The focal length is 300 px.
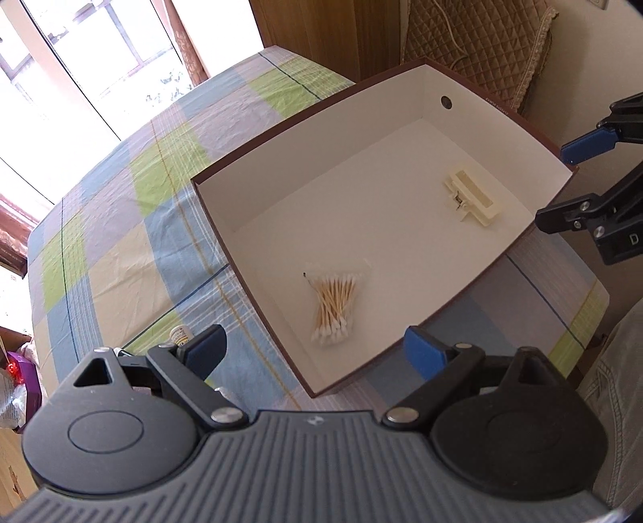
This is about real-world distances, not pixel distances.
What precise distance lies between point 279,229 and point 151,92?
102.36 inches

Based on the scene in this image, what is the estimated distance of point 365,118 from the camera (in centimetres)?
36.1

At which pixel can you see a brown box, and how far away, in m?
[322,137], 0.348 m

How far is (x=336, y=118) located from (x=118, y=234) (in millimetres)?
400

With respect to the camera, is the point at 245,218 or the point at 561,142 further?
the point at 561,142

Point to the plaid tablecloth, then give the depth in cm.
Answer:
[121, 241], 42.8 cm

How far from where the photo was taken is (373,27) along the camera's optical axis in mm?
725

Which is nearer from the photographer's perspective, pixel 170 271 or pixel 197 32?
pixel 170 271

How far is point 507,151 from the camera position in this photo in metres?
0.306

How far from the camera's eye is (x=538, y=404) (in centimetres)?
5.3

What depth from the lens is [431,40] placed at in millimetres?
649

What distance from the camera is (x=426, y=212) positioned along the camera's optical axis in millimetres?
356

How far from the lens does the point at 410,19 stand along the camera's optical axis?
641mm

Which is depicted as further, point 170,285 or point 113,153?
point 113,153

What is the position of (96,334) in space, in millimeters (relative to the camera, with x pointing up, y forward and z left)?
(-122, 366, 342)

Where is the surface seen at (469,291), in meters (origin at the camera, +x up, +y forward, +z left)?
(-0.039, 0.307, -0.175)

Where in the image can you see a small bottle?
(181, 334)

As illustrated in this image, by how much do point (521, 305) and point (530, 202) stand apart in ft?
0.453

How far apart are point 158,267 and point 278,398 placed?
0.825 ft

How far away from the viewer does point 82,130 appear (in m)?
1.197

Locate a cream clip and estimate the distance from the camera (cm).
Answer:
(474,197), 32.2 cm
